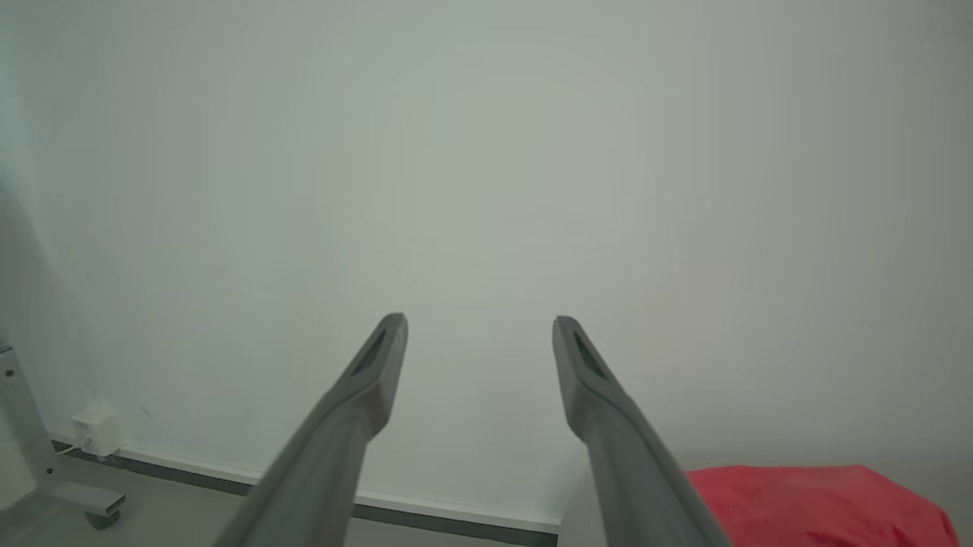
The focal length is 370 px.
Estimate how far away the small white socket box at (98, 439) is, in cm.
83.2
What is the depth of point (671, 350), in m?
0.53
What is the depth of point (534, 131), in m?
0.48
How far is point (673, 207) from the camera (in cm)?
47.9
